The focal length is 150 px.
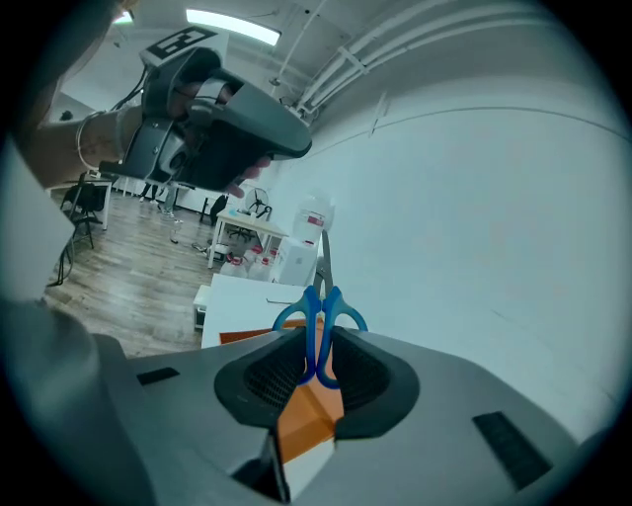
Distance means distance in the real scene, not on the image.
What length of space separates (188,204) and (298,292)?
15.971 ft

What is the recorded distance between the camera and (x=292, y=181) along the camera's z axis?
2825mm

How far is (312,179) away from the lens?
2.032 meters

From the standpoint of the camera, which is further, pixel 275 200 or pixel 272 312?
pixel 275 200

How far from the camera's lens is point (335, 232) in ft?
4.276

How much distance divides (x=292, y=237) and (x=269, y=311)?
3.427 ft

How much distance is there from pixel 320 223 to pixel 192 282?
5.064 ft

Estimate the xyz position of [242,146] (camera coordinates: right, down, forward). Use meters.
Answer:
(-0.071, -0.101, 0.115)

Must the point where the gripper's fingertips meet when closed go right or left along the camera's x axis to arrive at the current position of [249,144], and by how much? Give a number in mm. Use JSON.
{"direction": "left", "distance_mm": 57}

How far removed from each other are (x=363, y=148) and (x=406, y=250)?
3.632 ft

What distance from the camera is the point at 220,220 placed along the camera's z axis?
1653 millimetres

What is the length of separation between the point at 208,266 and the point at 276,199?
2.542m

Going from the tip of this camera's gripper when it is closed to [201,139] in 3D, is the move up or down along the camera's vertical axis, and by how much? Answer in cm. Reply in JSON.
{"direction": "up", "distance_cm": 15.9}

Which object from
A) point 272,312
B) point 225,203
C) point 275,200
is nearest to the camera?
point 272,312

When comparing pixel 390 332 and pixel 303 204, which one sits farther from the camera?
pixel 303 204

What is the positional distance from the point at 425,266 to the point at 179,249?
9.205 feet

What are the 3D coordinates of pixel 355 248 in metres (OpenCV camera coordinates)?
(0.273, -0.033, 1.070)

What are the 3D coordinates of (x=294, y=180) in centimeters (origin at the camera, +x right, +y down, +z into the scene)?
(-44.9, -142.8, 274.4)

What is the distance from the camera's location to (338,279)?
113.8 centimetres

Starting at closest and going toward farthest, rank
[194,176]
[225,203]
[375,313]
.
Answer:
[194,176] → [375,313] → [225,203]

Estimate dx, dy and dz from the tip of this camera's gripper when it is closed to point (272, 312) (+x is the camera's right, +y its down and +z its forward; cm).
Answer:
(-14.3, 14.4, 35.4)

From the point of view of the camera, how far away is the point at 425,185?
27.80 inches

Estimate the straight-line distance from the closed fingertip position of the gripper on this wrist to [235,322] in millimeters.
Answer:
356

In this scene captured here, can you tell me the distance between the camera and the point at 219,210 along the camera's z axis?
2.364 m

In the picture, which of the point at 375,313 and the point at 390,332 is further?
the point at 375,313

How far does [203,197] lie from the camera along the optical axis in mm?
3550

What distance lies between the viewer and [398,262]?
2.521 feet
